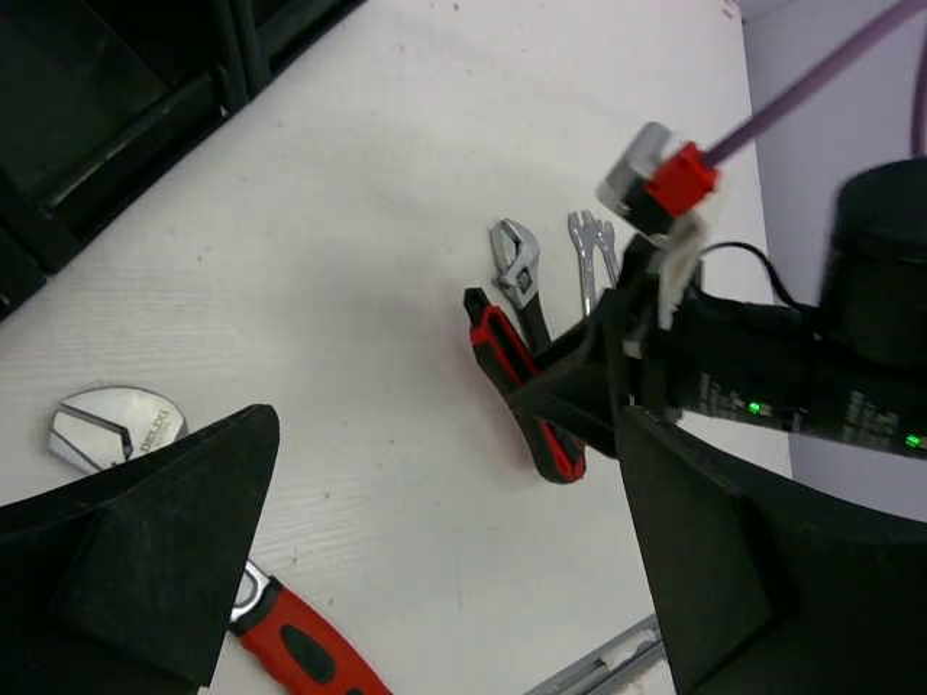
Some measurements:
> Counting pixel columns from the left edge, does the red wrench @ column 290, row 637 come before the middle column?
Yes.
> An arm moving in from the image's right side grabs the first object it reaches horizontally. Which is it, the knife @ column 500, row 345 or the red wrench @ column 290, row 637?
The knife.
